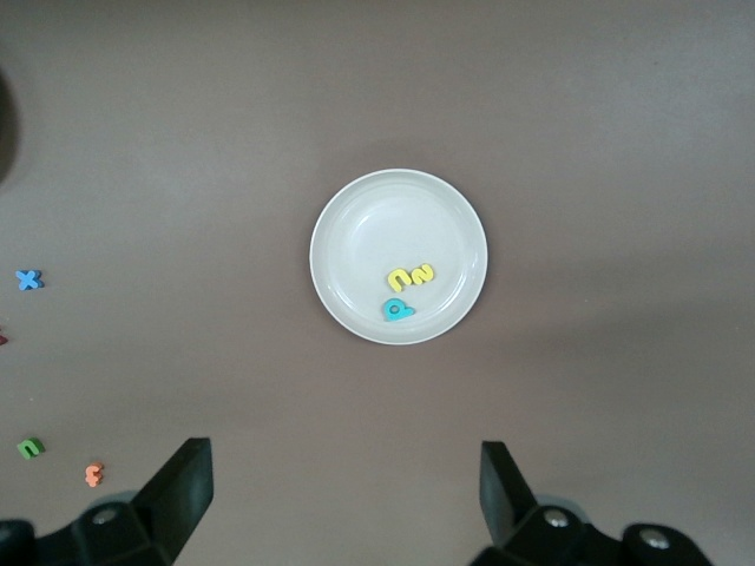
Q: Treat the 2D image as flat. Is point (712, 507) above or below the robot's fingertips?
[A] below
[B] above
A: A
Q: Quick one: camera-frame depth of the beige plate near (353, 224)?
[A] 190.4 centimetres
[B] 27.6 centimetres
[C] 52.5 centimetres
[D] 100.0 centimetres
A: C
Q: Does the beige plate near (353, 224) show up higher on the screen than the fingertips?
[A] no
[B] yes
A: B
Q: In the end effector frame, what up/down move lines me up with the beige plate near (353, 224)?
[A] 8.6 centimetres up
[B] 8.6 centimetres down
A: A
